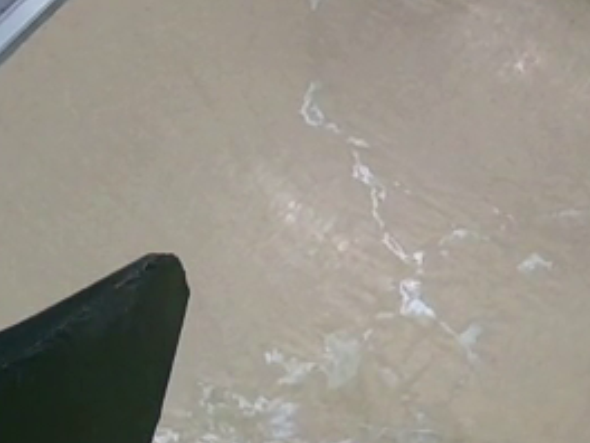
Query: Is it the surface at (157, 379) or the surface at (374, 376) that's closer to the camera?
Result: the surface at (157, 379)
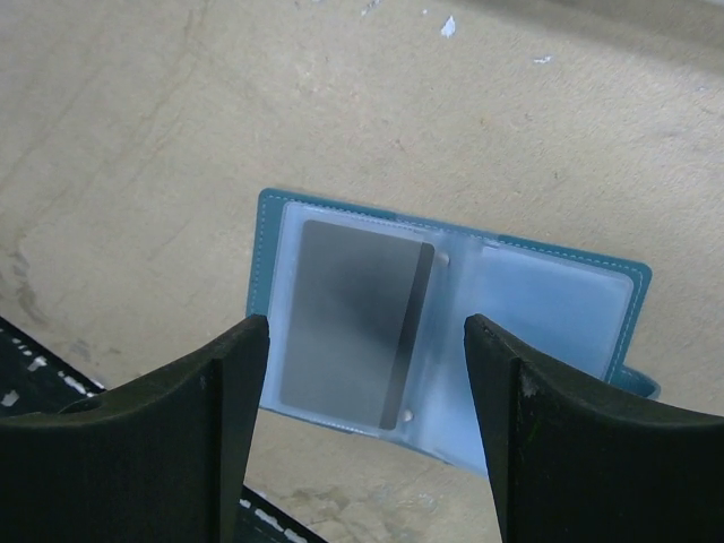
Query: Is it the surface at (401, 275) or the surface at (122, 250) that's closer to the camera?
Result: the surface at (401, 275)
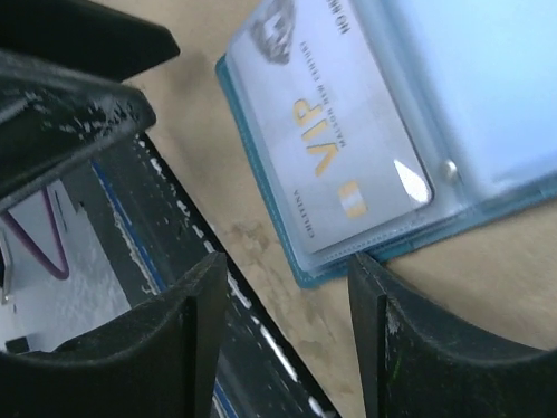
Query: Is it the surface at (366, 334) or the surface at (174, 395) that's closer to the camera?
Result: the surface at (174, 395)
